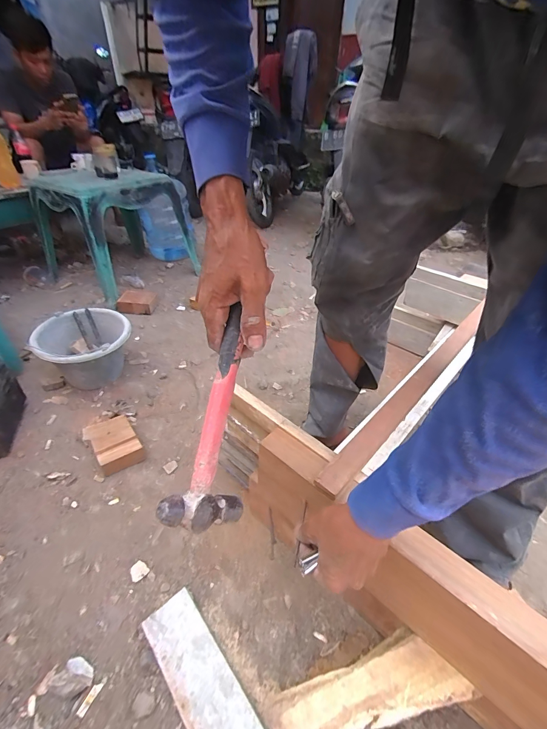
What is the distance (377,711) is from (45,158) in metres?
2.20

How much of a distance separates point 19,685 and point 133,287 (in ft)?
4.22

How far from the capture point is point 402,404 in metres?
0.55

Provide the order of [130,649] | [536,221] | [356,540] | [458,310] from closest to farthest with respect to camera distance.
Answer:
[356,540], [536,221], [130,649], [458,310]

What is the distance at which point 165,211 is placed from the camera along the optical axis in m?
1.58

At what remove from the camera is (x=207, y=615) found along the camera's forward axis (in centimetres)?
55.8

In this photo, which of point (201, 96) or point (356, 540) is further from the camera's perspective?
point (356, 540)

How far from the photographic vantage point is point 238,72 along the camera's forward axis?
32.4 centimetres

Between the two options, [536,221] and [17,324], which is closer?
[536,221]

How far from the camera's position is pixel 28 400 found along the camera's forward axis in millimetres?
915

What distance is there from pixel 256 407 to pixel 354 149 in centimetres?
41.4

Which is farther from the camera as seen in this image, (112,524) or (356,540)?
(112,524)

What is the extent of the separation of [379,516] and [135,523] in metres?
0.56

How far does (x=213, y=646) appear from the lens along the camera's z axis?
50.7cm

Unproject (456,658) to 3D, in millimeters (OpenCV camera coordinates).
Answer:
(212, 341, 390)

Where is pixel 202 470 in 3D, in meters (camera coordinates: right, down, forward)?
(-0.070, 0.105, 0.333)

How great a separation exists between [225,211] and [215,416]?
20.2cm

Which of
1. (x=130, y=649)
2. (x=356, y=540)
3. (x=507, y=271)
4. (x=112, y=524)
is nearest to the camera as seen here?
(x=356, y=540)

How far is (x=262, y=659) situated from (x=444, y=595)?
1.054 ft

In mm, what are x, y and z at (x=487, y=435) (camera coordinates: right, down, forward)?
(151, 50, 238)

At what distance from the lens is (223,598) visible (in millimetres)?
582

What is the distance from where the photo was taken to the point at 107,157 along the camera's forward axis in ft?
4.06

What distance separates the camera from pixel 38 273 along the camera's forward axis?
1410 mm
